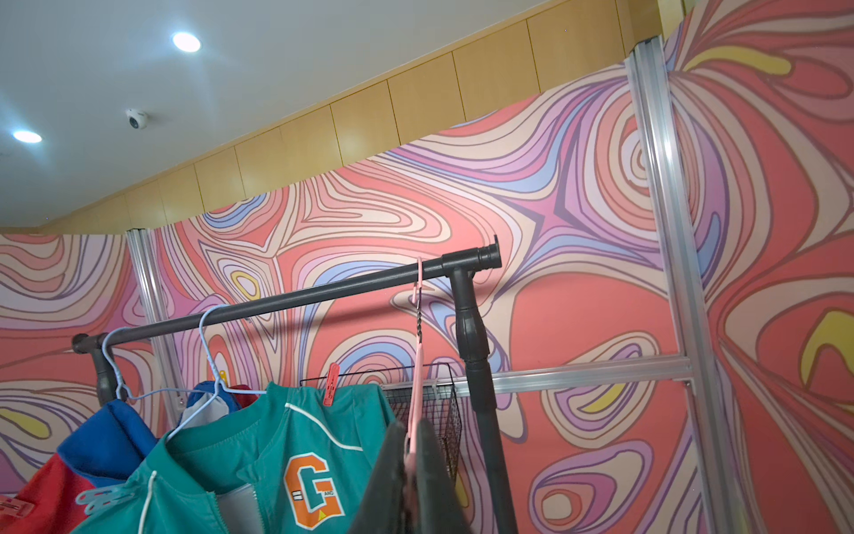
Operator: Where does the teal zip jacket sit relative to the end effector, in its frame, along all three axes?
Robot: 19.0 cm left, 31.6 cm down and 18.0 cm forward in the hand's frame.
